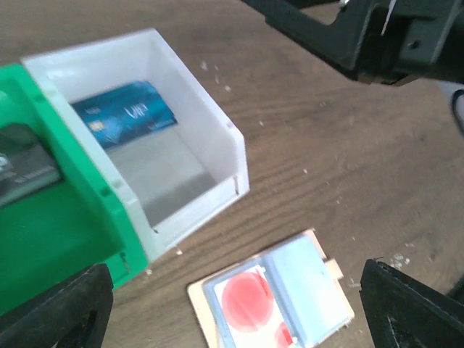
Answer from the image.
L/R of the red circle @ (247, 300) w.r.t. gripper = right
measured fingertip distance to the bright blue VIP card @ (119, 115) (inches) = 9.4
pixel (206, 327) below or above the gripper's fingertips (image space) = below
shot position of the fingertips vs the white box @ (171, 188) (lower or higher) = lower
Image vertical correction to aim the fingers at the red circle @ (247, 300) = down
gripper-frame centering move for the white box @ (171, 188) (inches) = left: 2.7 / down: 2.6
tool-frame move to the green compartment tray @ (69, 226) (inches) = left: 5.7 / down: 2.9 / forward: 5.3
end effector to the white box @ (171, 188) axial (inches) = 7.7
